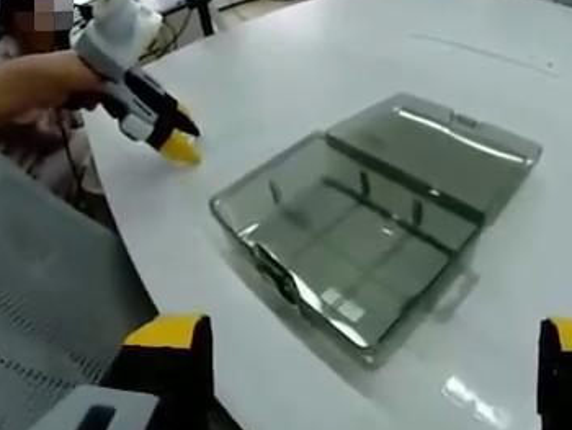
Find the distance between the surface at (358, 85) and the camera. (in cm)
about 42.7 centimeters

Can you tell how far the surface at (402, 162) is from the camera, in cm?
about 26.3 centimeters

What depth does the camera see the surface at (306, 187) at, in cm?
about 30.8 centimeters

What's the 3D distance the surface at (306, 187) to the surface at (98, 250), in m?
about 0.209 meters

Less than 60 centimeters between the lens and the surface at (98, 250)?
yes

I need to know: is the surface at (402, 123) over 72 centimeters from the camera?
no

